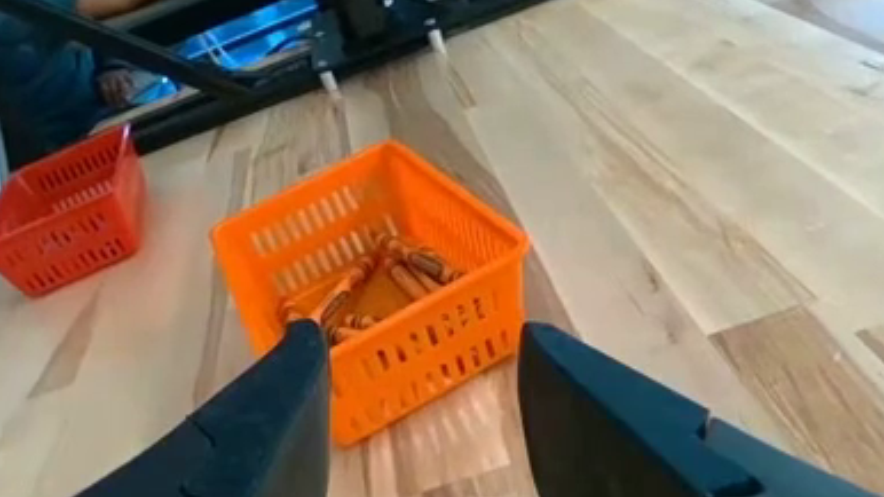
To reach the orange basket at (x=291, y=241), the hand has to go left.
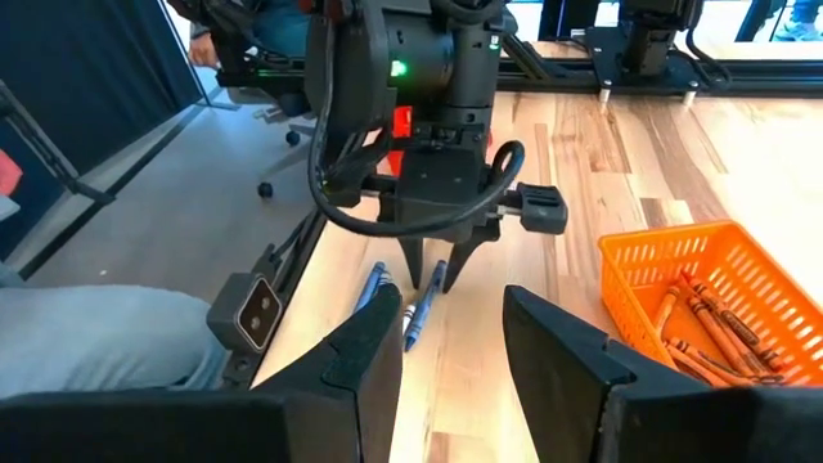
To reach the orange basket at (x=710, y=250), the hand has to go right.
